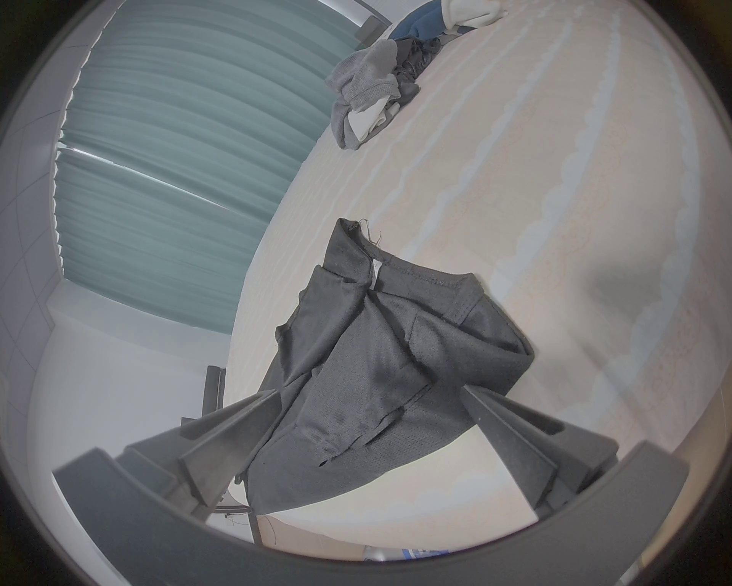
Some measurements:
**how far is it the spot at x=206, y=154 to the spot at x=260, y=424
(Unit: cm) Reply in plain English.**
Roughly 178.8 cm in a straight line.

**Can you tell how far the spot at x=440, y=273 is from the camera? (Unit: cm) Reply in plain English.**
Approximately 12.8 cm.

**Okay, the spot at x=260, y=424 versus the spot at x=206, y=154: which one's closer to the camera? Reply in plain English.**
Pretty sure it's the spot at x=260, y=424.

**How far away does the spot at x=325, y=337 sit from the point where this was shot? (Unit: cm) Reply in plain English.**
Maybe 17.8 cm.

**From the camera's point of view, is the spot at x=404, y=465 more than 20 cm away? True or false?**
false

